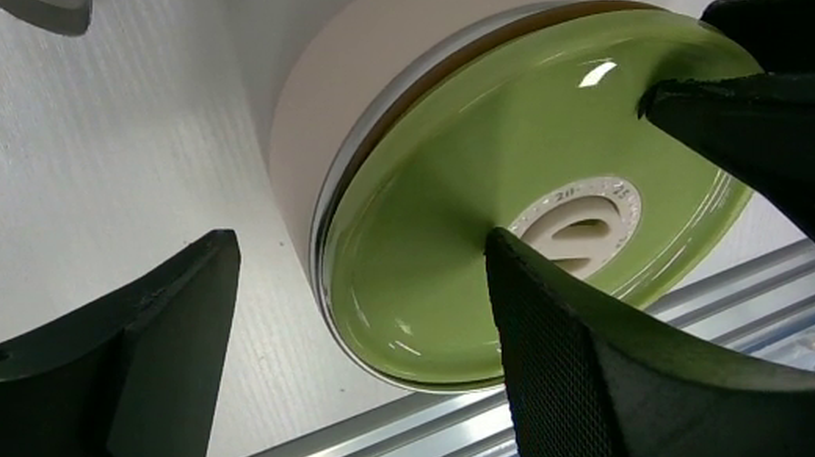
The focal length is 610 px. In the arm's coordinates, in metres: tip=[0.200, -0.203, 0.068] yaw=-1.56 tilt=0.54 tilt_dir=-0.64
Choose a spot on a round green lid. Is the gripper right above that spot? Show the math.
Round green lid: at (535, 118)
Spot straight below the gripper: (356, 243)
Error right in the picture: about 0.031 m
Error up in the picture: about 0.036 m
Picture right, in the arm's axes = (cos(yaw), sin(yaw)) = (cos(-1.56), sin(-1.56)) = (0.011, -1.000)
Picture up, in the arm's axes = (-sin(yaw), cos(yaw)) = (1.000, 0.011)
Move = error right * picture right + error up * picture up = 0.031 * (0.011, -1.000) + 0.036 * (1.000, 0.011) = (0.036, -0.031) m
Goal = tip + move = (0.200, -0.203) + (0.036, -0.031) = (0.236, -0.234) m
Distance to move = sqrt(0.036^2 + (-0.031)^2) = 0.048 m
Lined up (within 0.02 m)? 0.048 >= 0.02, so no
